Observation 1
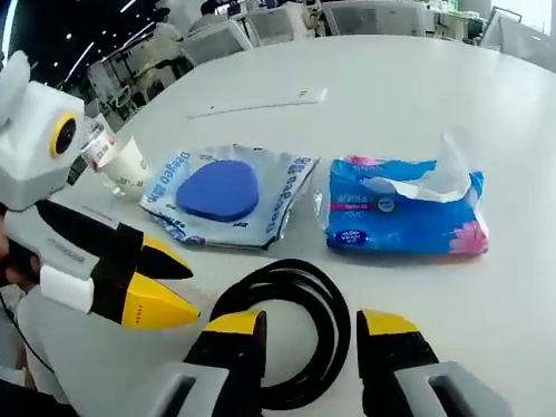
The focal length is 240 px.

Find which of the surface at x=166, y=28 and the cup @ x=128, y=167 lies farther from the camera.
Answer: The surface at x=166, y=28, I'd say.
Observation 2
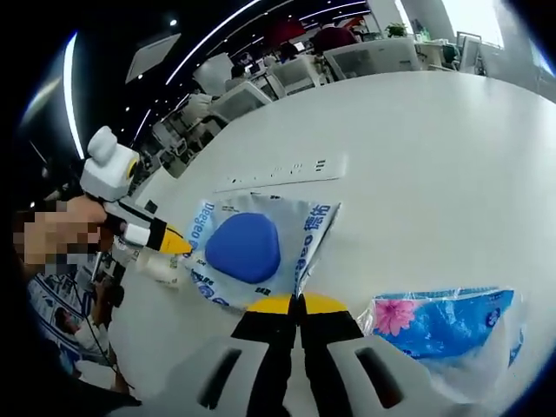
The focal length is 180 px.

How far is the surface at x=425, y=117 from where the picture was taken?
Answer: Somewhere near 24.8 centimeters.
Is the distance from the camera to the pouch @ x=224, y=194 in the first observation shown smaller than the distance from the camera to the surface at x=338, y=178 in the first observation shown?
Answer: no
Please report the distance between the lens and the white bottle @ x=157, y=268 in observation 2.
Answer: That's 21.5 centimeters.
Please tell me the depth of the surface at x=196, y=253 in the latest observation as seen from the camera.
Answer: It's roughly 22.7 centimeters from the lens.
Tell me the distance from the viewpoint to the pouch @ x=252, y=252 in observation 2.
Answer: Maybe 17.7 centimeters.
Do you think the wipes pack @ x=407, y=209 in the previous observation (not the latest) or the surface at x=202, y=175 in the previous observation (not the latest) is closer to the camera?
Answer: I'd say the wipes pack @ x=407, y=209 in the previous observation (not the latest).
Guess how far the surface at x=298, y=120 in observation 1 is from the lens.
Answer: The surface at x=298, y=120 in observation 1 sits about 32.8 centimeters away.
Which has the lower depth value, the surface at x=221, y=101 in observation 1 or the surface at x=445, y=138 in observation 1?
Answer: Pretty sure it's the surface at x=445, y=138 in observation 1.
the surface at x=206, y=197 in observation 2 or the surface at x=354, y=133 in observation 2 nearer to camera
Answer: I'd say the surface at x=354, y=133 in observation 2.
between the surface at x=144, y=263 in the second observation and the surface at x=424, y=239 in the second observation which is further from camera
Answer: The surface at x=144, y=263 in the second observation lies farther out.
